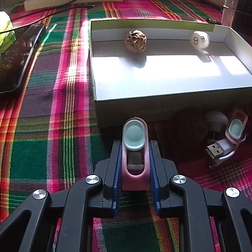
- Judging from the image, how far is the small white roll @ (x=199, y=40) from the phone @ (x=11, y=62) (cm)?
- 26.8 centimetres
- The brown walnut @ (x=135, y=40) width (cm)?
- My estimate is 2.8 centimetres.
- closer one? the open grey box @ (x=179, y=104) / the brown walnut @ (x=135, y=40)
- It's the open grey box.
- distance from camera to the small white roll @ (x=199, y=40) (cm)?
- I'd say 23.4 centimetres.
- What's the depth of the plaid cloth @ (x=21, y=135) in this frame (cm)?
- I'd estimate 13.5 centimetres.
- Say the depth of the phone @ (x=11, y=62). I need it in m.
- Around 0.183 metres.
